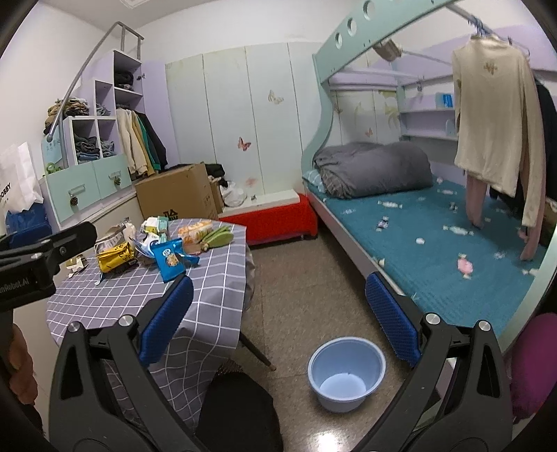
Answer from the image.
Depth of the surface at (189, 214) from the viewer?
=> 1.29 meters
closer to camera: the surface at (274, 41) or the surface at (427, 282)?
=> the surface at (427, 282)
Which object, the surface at (227, 196) or the surface at (108, 310), has more distance to the camera?
=> the surface at (227, 196)
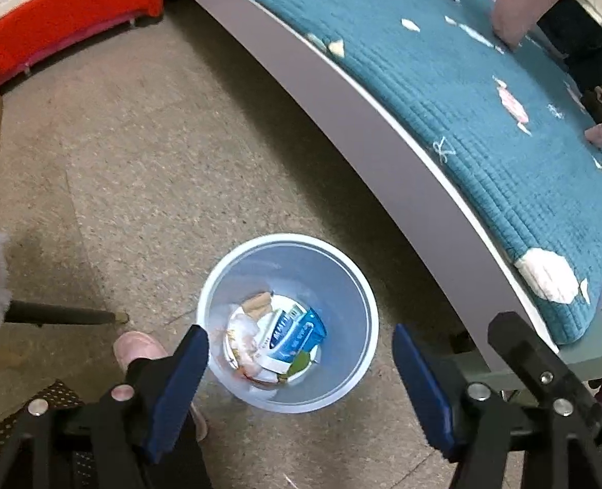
Depth of the surface at (225, 459) from the viewer?
=> 0.53 meters
closer to camera: the surface at (443, 272) or the surface at (108, 78)?
=> the surface at (443, 272)
Which object, the surface at (121, 125) or the surface at (481, 70), has more distance to the camera?
=> the surface at (121, 125)
